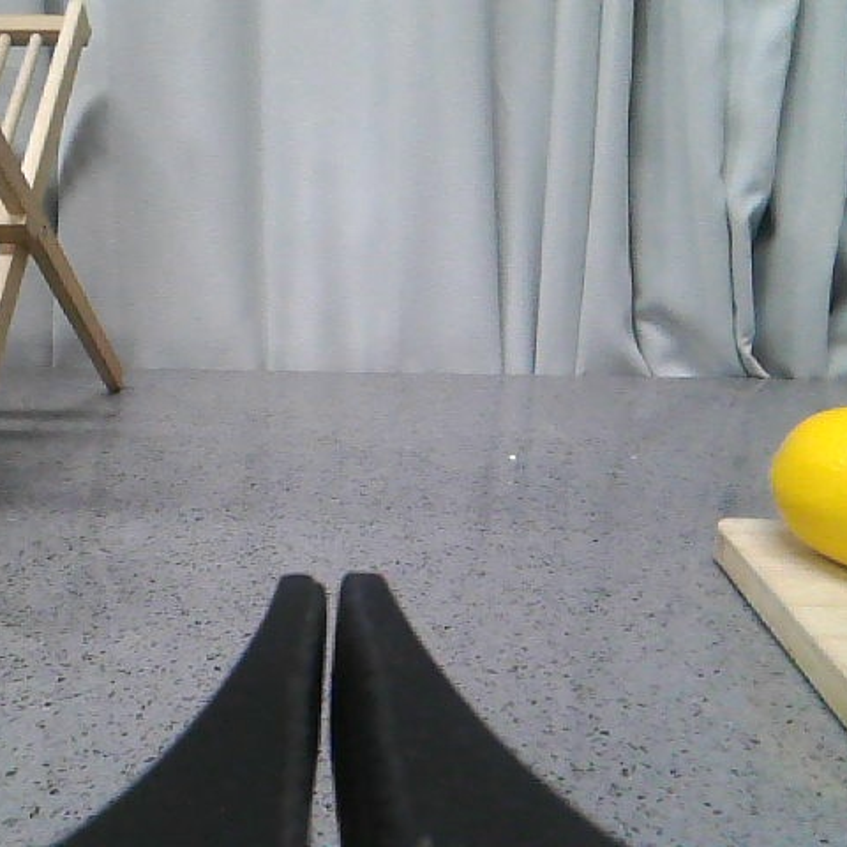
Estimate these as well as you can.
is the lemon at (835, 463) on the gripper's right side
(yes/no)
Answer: Yes.
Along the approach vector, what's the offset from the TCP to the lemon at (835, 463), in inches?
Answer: 7.8 inches from the fingertips.
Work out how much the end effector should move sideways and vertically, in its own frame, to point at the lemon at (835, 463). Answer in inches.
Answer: Go 7.5 inches to the right and 2.7 inches down.
